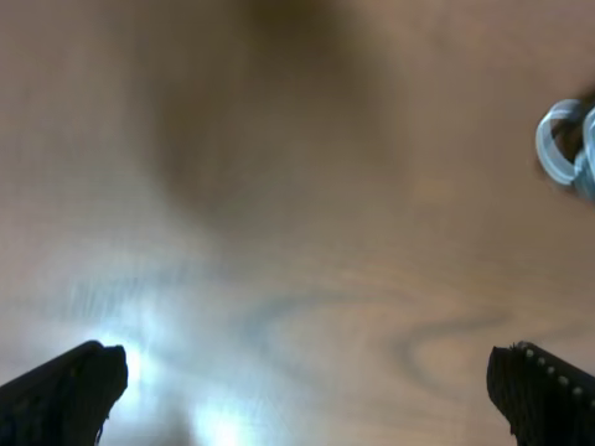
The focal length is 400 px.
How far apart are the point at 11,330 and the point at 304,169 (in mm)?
193

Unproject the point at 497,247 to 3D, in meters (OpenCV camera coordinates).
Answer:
(0.153, 0.018, 0.301)

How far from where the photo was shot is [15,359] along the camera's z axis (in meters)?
0.231

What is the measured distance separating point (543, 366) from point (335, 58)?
0.226m

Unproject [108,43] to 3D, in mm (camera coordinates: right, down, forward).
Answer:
(-106, -101, 229)

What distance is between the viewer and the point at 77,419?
86 millimetres

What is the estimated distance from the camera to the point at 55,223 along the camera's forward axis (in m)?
0.230

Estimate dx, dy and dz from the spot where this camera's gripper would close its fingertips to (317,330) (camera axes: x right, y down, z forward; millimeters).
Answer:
(12, 39, 178)

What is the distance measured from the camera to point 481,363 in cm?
30.7

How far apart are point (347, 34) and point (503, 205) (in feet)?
0.557

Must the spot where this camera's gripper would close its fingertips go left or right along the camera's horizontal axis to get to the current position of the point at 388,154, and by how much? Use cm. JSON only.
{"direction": "right", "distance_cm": 6.0}

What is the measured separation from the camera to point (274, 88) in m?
0.252

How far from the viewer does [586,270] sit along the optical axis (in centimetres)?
32.4

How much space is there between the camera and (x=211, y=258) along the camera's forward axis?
0.827 ft

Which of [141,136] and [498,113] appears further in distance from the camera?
[498,113]

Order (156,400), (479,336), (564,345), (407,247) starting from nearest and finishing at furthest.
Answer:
(156,400)
(407,247)
(479,336)
(564,345)

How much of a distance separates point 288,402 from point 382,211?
145mm

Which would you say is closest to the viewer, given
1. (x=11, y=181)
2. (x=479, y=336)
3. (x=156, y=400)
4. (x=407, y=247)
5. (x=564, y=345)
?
(x=11, y=181)

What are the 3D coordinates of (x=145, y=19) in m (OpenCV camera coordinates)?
(-0.087, -0.117, 0.232)

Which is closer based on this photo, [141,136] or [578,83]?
[141,136]

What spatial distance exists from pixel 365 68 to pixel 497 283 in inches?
7.43

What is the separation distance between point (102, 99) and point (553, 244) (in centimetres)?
33.7

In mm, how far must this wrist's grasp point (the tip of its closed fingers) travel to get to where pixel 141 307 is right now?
179

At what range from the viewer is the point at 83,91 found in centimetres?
22.8

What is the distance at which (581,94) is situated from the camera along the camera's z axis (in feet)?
1.012

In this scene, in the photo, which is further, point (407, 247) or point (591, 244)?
point (591, 244)

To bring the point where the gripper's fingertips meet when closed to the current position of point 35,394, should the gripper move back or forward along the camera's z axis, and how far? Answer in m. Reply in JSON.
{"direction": "back", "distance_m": 0.022}
